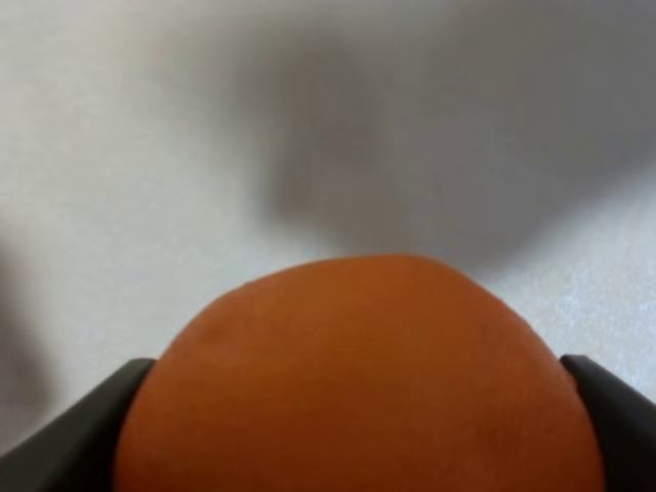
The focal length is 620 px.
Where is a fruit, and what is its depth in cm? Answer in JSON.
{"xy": [359, 379], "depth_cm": 8.5}
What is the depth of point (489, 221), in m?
0.172
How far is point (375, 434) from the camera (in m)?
0.082
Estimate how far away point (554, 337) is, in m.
0.193
